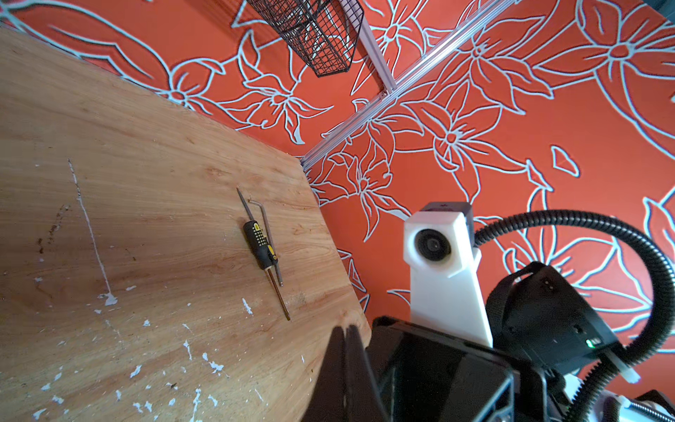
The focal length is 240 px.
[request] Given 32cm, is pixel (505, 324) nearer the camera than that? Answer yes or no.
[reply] Yes.
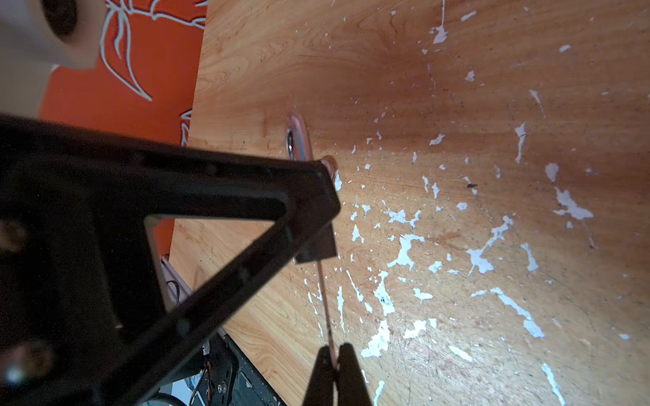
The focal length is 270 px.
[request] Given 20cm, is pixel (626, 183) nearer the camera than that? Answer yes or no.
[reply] Yes.
